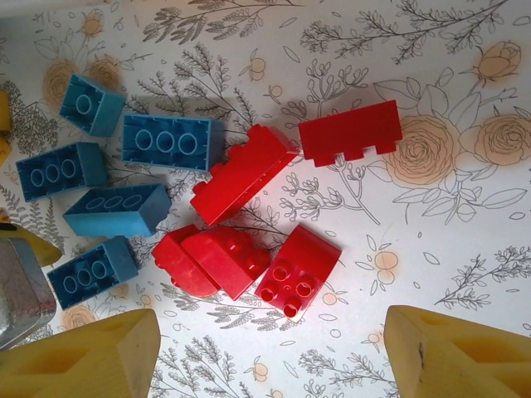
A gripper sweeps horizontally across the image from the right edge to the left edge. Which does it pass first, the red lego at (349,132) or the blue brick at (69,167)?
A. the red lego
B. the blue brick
A.
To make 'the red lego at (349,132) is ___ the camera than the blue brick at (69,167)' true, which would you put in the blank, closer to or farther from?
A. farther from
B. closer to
B.
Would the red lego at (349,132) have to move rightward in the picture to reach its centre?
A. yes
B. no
B.
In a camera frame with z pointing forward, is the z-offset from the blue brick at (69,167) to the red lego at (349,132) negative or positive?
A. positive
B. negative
B.
